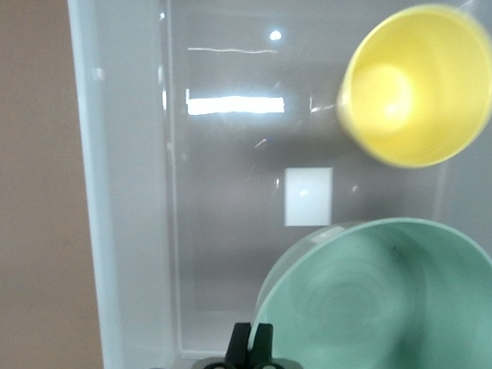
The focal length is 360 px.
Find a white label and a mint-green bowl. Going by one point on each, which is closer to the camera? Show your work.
White label: pixel (308, 195), depth ≈ 27.9 cm
Mint-green bowl: pixel (400, 320), depth ≈ 19.7 cm
Comparison: 19.7 < 27.9
Closer to the camera: mint-green bowl
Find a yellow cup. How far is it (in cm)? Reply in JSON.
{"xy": [418, 87], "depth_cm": 24.4}
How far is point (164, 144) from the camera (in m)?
0.268
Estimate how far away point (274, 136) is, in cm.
26.8
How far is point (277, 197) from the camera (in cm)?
27.9
